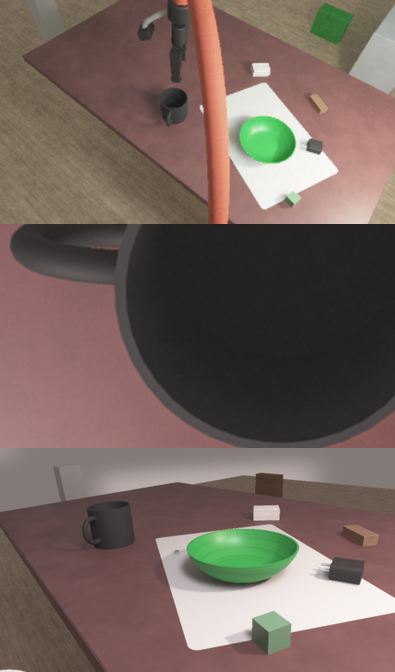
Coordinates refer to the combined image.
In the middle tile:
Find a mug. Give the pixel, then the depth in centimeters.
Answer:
(268, 282), 32.3 centimeters

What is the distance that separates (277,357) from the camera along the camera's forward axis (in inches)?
12.95

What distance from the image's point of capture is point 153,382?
25.4 centimetres

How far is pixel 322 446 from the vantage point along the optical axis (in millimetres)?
255

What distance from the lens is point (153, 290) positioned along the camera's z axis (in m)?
0.292
